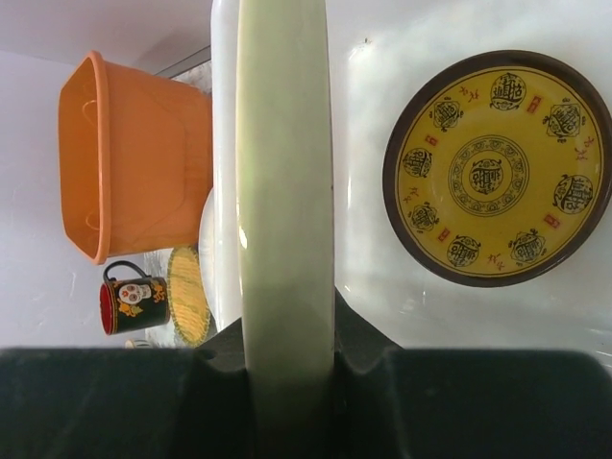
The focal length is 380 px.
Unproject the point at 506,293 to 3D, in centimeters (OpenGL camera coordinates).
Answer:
(13.5, -4.3, -25.2)

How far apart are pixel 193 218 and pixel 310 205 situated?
1.648 feet

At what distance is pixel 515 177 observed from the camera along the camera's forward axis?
0.240 m

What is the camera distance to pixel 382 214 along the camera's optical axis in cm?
33.0

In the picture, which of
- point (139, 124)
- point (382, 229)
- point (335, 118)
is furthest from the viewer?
point (139, 124)

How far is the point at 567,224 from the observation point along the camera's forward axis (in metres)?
0.215

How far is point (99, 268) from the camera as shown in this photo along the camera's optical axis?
2.835 ft

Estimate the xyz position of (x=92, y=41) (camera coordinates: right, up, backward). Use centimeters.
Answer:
(-35.8, 31.5, -63.0)

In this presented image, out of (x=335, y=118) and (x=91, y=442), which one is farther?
(x=335, y=118)

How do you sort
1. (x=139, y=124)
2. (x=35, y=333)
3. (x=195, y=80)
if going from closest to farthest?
1. (x=139, y=124)
2. (x=195, y=80)
3. (x=35, y=333)

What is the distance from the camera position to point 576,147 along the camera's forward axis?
0.211 m

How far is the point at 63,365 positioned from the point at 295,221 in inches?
1.64

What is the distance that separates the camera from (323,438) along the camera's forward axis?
7.1 cm

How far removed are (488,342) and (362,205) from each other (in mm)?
153

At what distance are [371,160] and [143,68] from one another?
1.987 feet

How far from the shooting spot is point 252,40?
0.069m

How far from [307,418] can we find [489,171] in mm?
233

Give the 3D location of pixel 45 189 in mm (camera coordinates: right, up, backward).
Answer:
(-540, 83, -776)

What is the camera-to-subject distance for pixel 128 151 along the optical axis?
46.4cm

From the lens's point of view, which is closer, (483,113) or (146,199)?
(483,113)

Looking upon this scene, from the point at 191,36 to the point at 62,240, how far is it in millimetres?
532

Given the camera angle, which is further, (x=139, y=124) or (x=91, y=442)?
(x=139, y=124)

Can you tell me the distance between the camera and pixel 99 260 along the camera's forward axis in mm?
484
